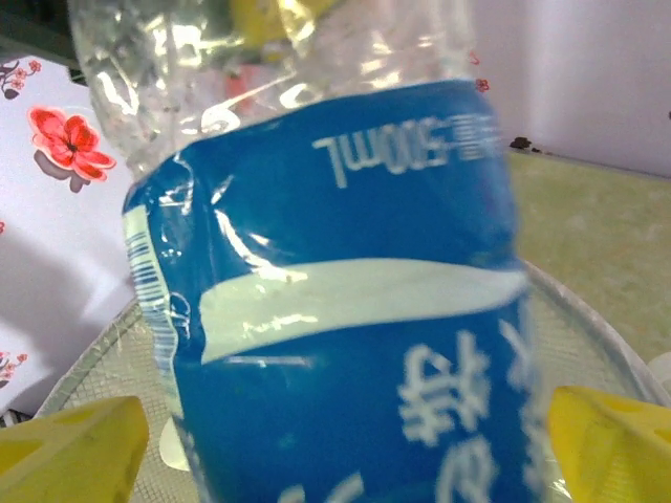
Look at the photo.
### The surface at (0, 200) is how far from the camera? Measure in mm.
524 mm.

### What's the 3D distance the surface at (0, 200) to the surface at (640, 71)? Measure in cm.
76.2 cm.

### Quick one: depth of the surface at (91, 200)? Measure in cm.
60.0 cm.

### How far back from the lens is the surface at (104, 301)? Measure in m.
0.663 m.

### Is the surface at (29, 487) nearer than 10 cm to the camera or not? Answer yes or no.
Yes.

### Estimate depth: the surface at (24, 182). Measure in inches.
21.1 in.

